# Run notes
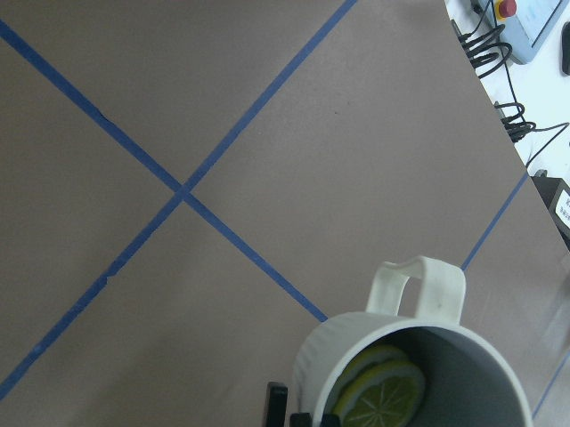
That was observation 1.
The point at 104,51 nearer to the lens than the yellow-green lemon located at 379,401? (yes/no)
no

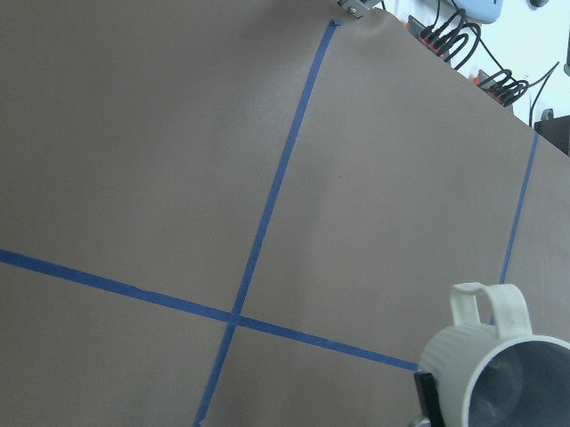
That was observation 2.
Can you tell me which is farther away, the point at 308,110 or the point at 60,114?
the point at 308,110

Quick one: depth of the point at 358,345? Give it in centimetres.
49.2 centimeters

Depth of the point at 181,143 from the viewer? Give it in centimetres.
39.7 centimeters

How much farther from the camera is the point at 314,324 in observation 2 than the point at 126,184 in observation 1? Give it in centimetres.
8.7 centimeters

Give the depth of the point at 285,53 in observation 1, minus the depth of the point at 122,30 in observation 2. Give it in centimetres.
6.3 centimeters

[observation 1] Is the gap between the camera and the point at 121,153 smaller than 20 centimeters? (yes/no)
no

